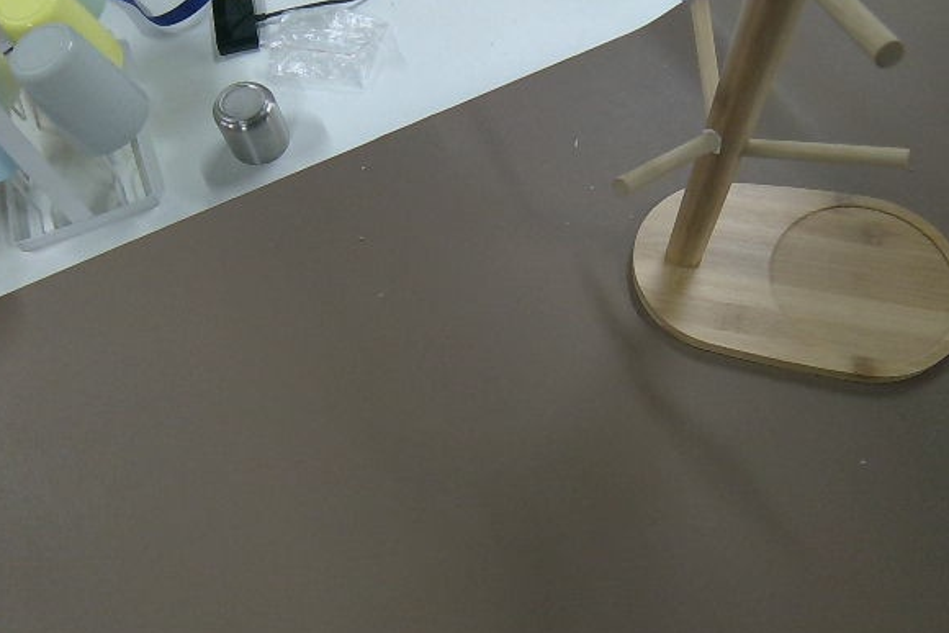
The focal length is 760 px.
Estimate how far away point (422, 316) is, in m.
0.53
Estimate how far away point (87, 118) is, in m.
0.59
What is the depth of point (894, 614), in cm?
43.1
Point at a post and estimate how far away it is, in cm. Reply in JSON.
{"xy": [774, 0], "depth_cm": 31.9}
